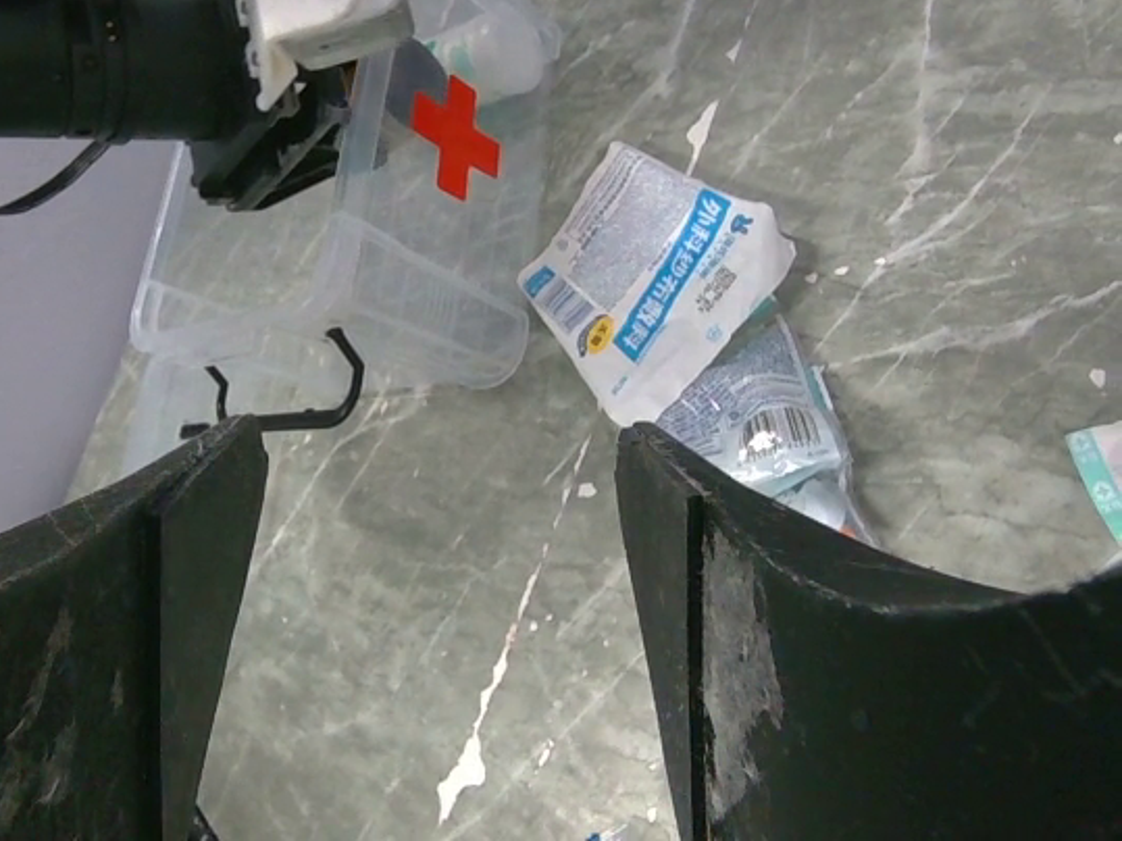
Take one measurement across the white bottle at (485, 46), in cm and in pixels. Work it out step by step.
Actual size ≈ 4.3 cm
Endpoints: (471, 18), (510, 97)
Size in pixels = √((510 - 471)² + (97 - 18)²) = 88 px
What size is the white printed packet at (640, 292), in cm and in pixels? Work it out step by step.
Actual size ≈ 8.9 cm
Endpoints: (582, 376), (712, 190)
Size in pixels = √((712 - 582)² + (376 - 190)²) = 227 px
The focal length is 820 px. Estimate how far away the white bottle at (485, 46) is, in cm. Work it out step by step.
Depth = focal length · actual size / size in pixels = 820 · 4.3 / 88 = 40.1 cm
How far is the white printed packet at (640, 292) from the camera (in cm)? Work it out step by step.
Depth = focal length · actual size / size in pixels = 820 · 8.9 / 227 = 32.1 cm
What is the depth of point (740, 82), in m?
0.348
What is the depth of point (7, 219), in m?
0.651
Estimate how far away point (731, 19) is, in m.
0.361
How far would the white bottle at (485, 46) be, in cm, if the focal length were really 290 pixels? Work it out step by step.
Depth = focal length · actual size / size in pixels = 290 · 4.3 / 88 = 14.2 cm
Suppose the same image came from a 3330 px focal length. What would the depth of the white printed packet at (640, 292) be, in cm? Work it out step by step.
Depth = focal length · actual size / size in pixels = 3330 · 8.9 / 227 = 130.6 cm
